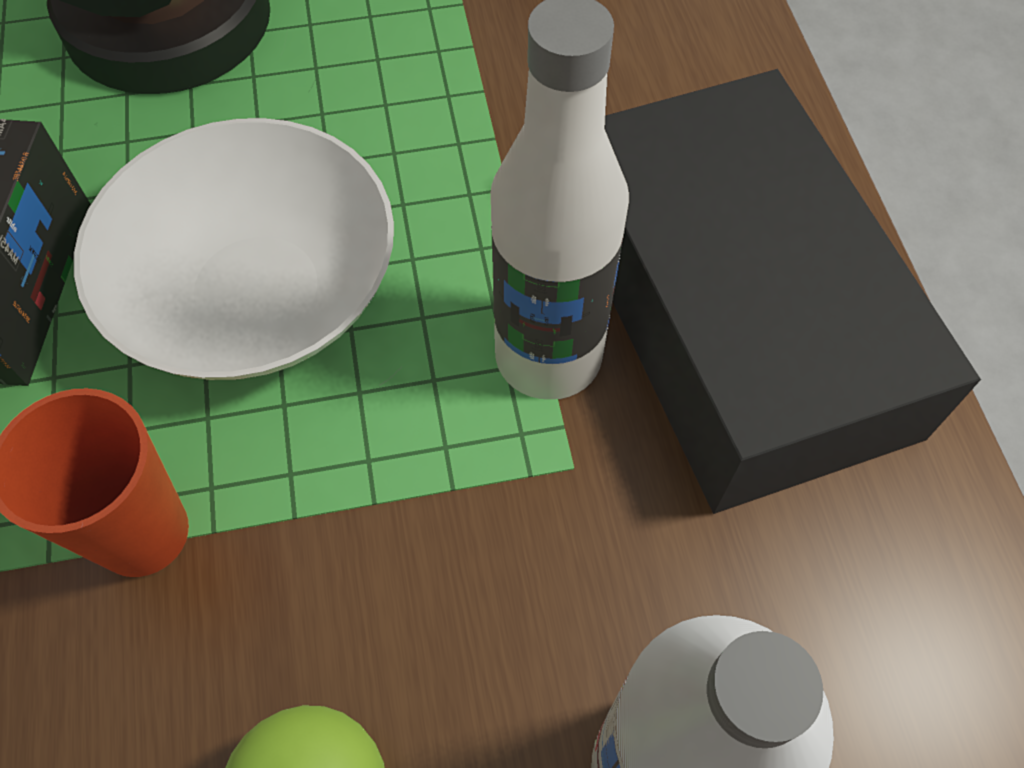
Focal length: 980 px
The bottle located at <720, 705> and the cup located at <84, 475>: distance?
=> Approximately 33.5cm.
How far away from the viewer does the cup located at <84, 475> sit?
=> 47.1cm, roughly.
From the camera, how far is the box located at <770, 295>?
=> Around 48.3cm.
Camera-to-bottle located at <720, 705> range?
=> Around 26.9cm.
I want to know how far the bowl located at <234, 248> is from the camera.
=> Around 57.5cm.
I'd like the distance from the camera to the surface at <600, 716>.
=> Roughly 45.8cm from the viewpoint.
